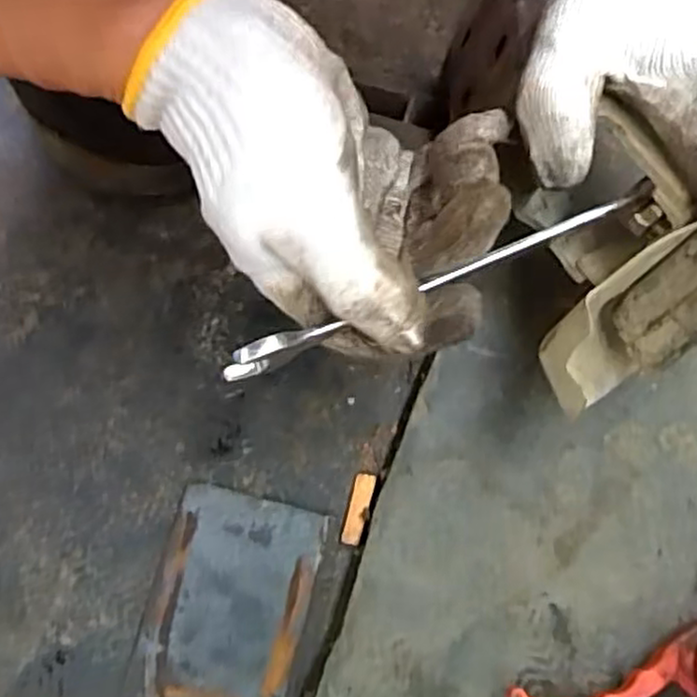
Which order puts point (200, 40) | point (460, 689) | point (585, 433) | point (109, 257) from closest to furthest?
point (200, 40), point (460, 689), point (585, 433), point (109, 257)

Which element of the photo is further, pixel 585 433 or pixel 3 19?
pixel 585 433

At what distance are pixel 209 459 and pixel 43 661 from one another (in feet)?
0.382

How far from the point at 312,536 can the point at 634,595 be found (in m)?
0.147

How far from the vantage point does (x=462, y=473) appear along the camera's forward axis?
1.143 feet

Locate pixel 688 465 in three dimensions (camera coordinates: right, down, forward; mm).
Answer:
(161, 56, 352)

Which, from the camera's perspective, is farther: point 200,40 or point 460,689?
point 460,689

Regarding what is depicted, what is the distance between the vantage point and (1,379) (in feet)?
1.235

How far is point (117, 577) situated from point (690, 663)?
0.836ft

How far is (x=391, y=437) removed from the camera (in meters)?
0.369

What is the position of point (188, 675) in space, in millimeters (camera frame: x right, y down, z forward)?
(-71, 146, 325)

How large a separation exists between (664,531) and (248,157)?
0.252 meters

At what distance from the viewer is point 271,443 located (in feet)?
1.207

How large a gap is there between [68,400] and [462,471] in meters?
0.201

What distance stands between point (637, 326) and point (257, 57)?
0.187 metres

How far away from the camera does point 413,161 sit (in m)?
0.314

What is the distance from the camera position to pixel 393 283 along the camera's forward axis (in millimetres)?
264

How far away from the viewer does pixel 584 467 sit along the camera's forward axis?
0.350 metres

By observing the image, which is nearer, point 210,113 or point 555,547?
point 210,113

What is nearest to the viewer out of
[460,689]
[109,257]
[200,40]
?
[200,40]

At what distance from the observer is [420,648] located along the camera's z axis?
1.056ft

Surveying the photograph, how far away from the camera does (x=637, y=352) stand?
31.3 centimetres

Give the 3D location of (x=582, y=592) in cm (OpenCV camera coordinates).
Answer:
(10.5, 10.9, 33.2)
